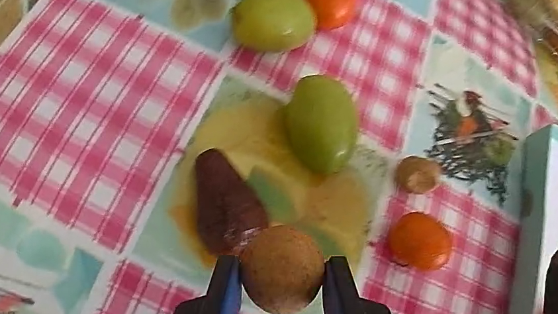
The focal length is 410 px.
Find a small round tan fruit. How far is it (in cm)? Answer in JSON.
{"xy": [282, 268], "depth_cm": 10.9}
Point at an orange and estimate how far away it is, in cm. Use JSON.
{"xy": [419, 242], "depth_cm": 20.1}
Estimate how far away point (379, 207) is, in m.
0.232
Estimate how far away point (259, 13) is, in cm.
21.5
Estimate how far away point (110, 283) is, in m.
0.174
